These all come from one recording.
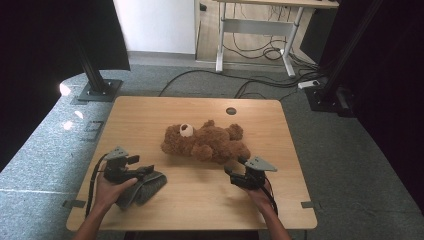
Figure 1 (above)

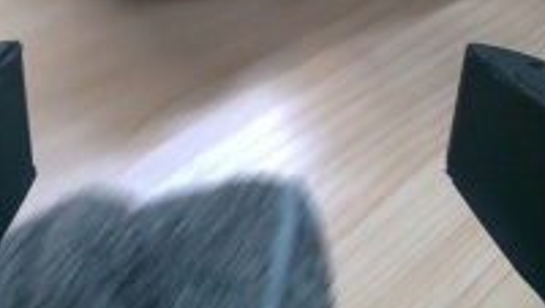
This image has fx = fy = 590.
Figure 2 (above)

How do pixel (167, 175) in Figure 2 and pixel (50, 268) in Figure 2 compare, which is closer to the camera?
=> Between pixel (167, 175) in Figure 2 and pixel (50, 268) in Figure 2, the one that comes first in depth is pixel (50, 268) in Figure 2.
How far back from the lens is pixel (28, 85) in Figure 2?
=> The z-distance from the camera to pixel (28, 85) in Figure 2 is 204 mm.
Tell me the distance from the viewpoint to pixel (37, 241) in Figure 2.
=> Judging by eye, pixel (37, 241) in Figure 2 is 158 mm from the camera.
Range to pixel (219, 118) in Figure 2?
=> From the lens, pixel (219, 118) in Figure 2 is about 225 mm away.
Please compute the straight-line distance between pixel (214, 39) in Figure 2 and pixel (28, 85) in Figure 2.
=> A straight line from pixel (214, 39) in Figure 2 to pixel (28, 85) in Figure 2 would be 79 mm long.
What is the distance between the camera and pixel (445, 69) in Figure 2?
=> Looking through the camera, pixel (445, 69) in Figure 2 is about 280 mm away.
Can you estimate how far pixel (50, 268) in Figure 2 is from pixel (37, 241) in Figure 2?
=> The estimated distance from pixel (50, 268) in Figure 2 to pixel (37, 241) in Figure 2 is 11 mm.
